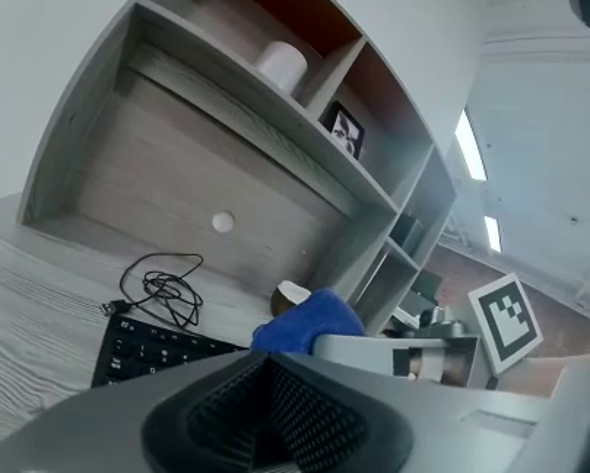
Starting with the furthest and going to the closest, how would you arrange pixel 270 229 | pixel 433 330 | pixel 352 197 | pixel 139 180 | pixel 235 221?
1. pixel 352 197
2. pixel 270 229
3. pixel 235 221
4. pixel 139 180
5. pixel 433 330

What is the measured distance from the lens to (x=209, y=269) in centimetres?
46.0

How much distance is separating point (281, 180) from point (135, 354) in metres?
0.430

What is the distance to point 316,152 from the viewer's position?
1.437 ft

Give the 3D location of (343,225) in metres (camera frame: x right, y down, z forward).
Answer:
(0.138, -0.031, 0.621)

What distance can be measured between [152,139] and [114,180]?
0.340ft

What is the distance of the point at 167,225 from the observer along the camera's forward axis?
1.294ft

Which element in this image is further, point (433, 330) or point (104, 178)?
point (104, 178)

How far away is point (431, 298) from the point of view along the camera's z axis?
248.5cm

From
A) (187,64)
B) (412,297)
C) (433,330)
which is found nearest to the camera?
(433,330)

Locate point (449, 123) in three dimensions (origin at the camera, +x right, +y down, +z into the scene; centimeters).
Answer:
(63.7, -46.0, 76.8)

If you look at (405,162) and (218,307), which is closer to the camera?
(218,307)

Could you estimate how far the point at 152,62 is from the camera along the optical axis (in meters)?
0.274

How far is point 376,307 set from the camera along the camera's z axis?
2.323 feet

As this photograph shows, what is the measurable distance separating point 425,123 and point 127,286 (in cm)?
67.3

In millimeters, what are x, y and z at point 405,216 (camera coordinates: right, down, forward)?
(351, -64, 675)

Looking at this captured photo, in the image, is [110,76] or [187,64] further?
[187,64]

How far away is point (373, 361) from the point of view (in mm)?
147

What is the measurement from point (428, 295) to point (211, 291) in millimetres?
2886

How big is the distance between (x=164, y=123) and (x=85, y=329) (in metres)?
0.357

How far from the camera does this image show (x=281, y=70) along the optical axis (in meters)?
0.311

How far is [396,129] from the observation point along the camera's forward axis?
0.546 metres

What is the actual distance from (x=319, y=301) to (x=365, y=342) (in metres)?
0.066
